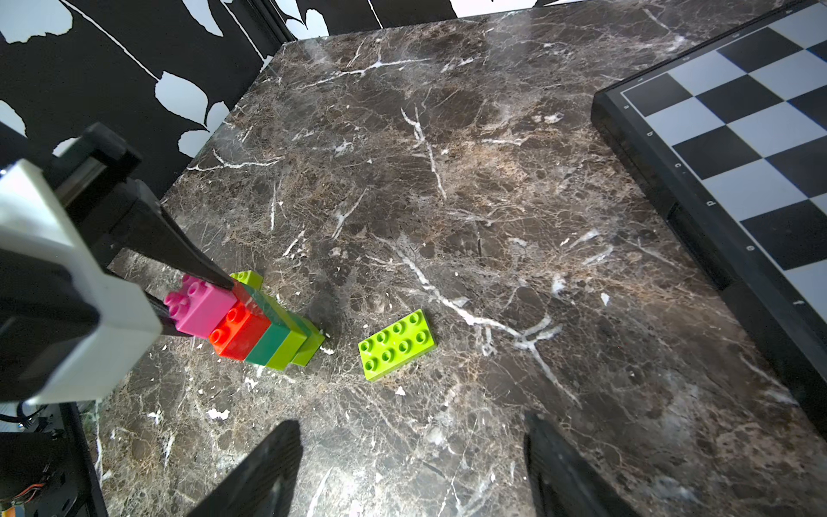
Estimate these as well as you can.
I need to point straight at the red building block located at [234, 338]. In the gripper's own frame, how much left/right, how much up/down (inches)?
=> 4.7 inches to the left and 1.5 inches down
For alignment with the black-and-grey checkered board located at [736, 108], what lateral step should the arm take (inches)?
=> 8.6 inches to the right
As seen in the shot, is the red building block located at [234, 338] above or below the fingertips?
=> above
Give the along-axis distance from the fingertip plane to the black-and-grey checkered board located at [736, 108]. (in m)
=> 0.157 metres
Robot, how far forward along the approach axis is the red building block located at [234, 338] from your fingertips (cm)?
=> 9.0 centimetres
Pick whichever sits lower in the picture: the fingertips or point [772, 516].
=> point [772, 516]
